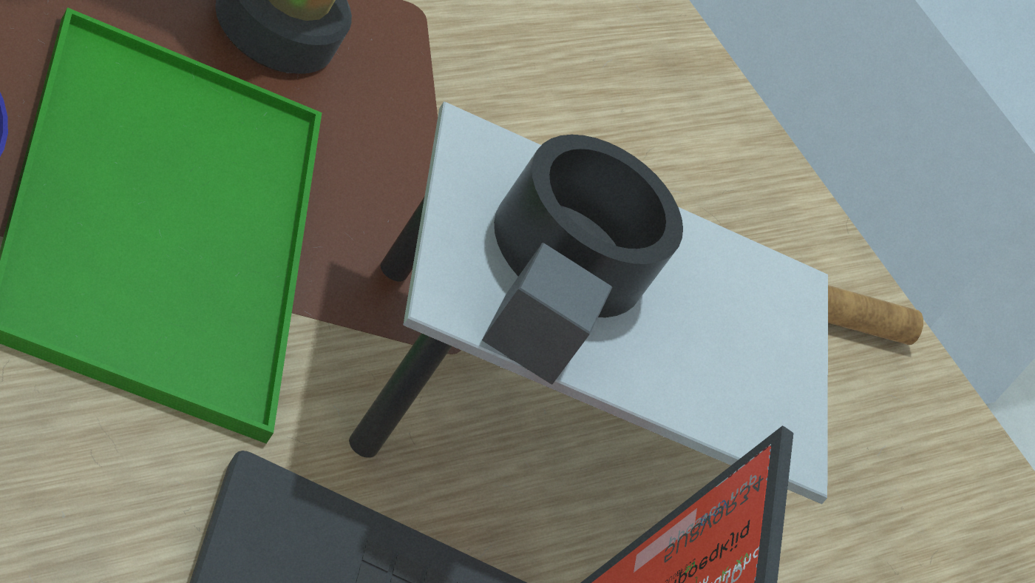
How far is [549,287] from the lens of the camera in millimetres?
1556

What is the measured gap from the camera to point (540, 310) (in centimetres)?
154.8

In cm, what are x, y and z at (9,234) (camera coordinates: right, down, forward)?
(-28.9, -3.2, 161.8)

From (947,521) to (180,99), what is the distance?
569 millimetres

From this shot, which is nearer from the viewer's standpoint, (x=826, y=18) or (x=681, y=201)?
(x=681, y=201)

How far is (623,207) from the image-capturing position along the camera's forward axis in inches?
65.94

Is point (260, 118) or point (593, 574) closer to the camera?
point (593, 574)

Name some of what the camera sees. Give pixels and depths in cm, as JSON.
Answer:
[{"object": "block", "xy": [547, 314], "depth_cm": 154.8}]

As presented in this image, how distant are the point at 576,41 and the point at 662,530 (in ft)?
1.800

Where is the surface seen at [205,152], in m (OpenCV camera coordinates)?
(-0.193, -0.086, 1.754)

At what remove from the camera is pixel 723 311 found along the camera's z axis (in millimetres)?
1692

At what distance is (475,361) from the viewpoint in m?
1.749

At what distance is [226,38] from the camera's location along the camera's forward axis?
72.50 inches

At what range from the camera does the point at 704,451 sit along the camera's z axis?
160.8 centimetres

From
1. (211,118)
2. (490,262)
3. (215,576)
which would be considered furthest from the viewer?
(211,118)

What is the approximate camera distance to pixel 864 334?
76.93 inches

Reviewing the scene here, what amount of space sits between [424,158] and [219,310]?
0.240 meters

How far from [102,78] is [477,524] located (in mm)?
368
